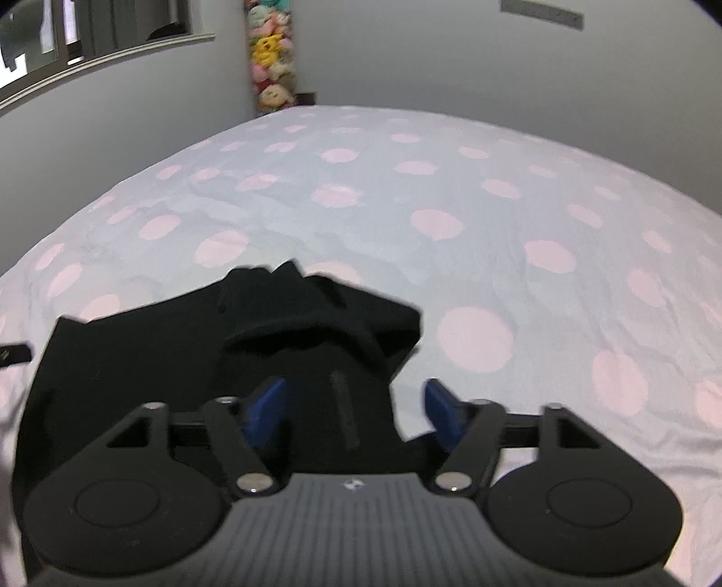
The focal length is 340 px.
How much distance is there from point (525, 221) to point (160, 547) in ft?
1.60

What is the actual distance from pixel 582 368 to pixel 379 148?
54.6cm

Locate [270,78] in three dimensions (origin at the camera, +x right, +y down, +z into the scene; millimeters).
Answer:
(-535, -1277, 1552)

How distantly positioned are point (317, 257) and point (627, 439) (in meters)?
0.35

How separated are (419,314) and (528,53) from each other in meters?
1.61

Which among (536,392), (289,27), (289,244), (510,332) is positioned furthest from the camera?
(289,27)

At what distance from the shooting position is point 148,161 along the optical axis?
1.21 metres

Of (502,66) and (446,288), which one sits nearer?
(446,288)

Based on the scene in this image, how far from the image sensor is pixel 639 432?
0.20 m

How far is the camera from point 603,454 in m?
0.06

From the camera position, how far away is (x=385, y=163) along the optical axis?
1.844ft

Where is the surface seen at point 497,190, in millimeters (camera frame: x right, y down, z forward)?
(210, -182, 490)

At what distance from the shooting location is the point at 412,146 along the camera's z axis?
2.082 ft

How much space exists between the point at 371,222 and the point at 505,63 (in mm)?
1441

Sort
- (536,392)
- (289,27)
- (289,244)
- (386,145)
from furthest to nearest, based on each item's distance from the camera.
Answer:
(289,27), (386,145), (289,244), (536,392)

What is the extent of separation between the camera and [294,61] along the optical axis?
62.17 inches

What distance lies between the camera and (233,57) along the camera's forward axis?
4.461ft

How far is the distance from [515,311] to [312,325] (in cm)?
19.4

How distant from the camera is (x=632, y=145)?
111.4cm

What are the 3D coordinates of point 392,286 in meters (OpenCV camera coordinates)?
(0.026, -0.018, 0.327)

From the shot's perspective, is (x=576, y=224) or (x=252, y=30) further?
(x=252, y=30)

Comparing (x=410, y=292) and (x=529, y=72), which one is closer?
(x=410, y=292)

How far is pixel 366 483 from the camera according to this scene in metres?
0.06
